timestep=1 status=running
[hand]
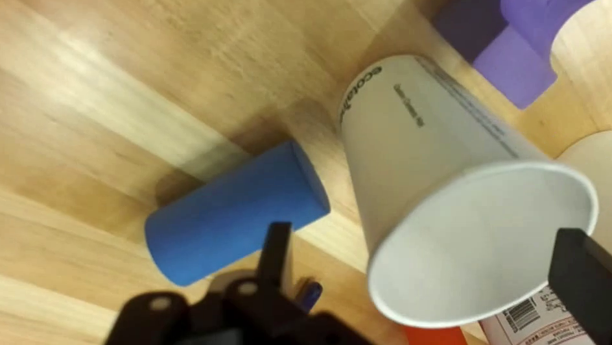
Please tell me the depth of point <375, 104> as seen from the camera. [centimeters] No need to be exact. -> 18
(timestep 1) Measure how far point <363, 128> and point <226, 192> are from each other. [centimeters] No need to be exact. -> 6
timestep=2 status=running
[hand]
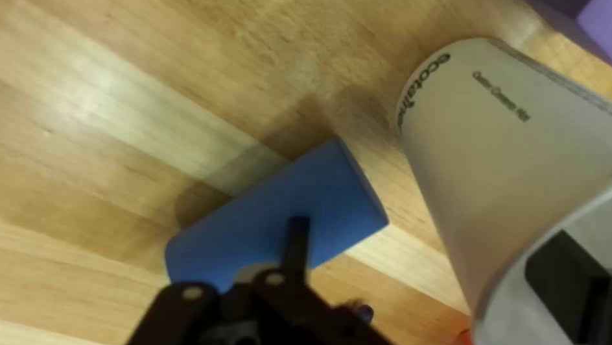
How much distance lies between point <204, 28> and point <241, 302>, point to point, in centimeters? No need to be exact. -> 9
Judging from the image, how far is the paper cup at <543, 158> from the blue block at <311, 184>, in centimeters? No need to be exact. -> 7
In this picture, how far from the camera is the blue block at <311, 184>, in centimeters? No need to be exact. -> 16
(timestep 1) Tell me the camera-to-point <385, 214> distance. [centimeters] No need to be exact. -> 14
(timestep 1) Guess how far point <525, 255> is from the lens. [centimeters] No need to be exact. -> 17
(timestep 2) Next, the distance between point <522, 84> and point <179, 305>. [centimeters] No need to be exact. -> 11
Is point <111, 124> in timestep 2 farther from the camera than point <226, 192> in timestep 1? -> no
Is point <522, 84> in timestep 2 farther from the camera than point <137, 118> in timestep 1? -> no
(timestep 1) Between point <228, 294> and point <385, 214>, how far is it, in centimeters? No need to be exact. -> 5
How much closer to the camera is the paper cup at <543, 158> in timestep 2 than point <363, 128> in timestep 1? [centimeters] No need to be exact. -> 7
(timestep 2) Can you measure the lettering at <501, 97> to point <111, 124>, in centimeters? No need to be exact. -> 12
